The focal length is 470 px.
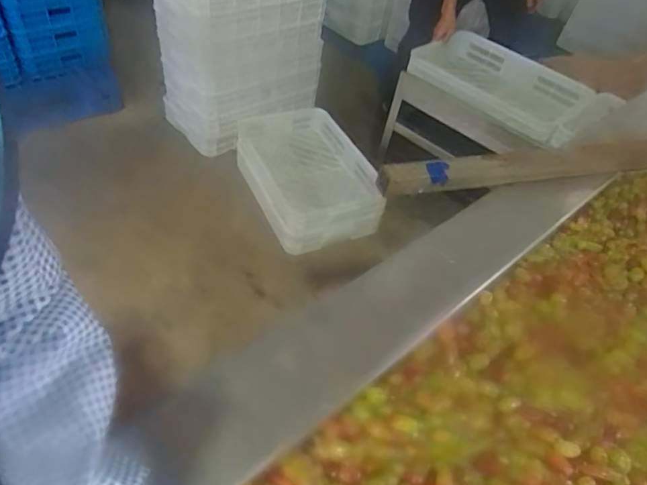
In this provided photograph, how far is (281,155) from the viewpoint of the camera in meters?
1.906

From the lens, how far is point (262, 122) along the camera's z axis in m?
1.943

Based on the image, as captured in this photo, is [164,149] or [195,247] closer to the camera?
[195,247]

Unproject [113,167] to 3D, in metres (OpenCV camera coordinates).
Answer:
(-0.903, -0.323, 1.975)

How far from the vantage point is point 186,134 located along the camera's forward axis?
6.973 ft

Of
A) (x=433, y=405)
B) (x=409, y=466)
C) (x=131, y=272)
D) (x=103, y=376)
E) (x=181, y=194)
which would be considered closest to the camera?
(x=103, y=376)

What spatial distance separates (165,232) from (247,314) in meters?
0.511

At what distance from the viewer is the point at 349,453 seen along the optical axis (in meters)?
0.535

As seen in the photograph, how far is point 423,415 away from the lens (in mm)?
585

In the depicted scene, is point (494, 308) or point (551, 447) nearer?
point (551, 447)

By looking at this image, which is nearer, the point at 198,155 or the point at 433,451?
the point at 433,451

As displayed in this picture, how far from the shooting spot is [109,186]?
6.284ft

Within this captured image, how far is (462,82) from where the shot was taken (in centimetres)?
174.7

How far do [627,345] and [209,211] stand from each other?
57.67 inches

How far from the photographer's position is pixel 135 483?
0.395 metres

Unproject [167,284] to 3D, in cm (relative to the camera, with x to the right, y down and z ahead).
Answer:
(-55.2, 14.6, 164.5)

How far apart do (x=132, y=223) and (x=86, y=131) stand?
59.0 cm

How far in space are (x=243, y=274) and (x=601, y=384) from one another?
1.191 m

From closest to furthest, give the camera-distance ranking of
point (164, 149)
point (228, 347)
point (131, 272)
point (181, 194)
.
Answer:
point (228, 347), point (131, 272), point (181, 194), point (164, 149)

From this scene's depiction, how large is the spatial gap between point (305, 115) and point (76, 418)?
5.958ft

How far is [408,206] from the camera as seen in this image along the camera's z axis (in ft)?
6.660

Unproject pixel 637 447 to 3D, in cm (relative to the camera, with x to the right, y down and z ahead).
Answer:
(37.2, 24.3, 58.9)

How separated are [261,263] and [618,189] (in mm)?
1100
